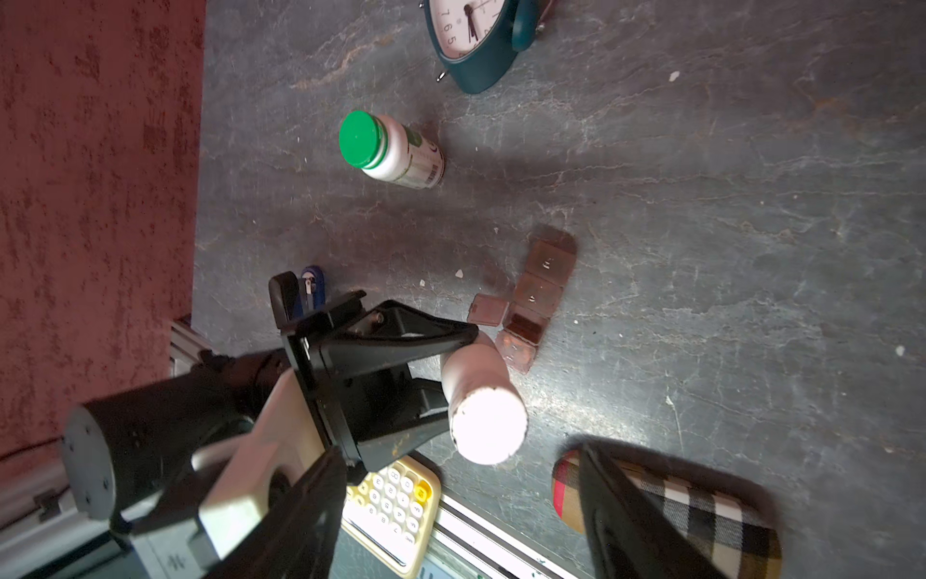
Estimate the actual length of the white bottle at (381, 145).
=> 10.8 cm
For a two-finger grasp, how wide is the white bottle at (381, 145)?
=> 4.8 cm
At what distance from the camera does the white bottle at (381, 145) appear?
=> 26.2 cm
